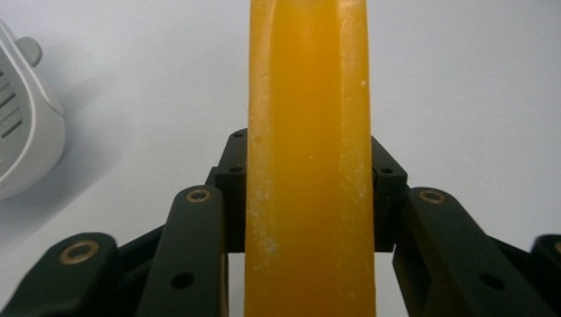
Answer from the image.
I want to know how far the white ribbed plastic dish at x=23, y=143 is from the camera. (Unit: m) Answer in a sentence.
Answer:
The white ribbed plastic dish at x=23, y=143 is at a depth of 0.150 m.
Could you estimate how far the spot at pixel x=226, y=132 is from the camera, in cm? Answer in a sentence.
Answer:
Measured from the camera, the spot at pixel x=226, y=132 is 21.0 cm away.
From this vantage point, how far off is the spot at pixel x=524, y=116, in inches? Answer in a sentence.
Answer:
The camera sees the spot at pixel x=524, y=116 at a depth of 9.2 in.
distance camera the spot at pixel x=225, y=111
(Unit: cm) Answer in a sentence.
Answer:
The spot at pixel x=225, y=111 appears at a camera distance of 21.4 cm.
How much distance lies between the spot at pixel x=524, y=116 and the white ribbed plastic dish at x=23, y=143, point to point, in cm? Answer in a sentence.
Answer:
The 3D distance between the spot at pixel x=524, y=116 and the white ribbed plastic dish at x=23, y=143 comes to 34.8 cm.
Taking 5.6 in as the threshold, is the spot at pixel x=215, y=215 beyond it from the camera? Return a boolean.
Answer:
false
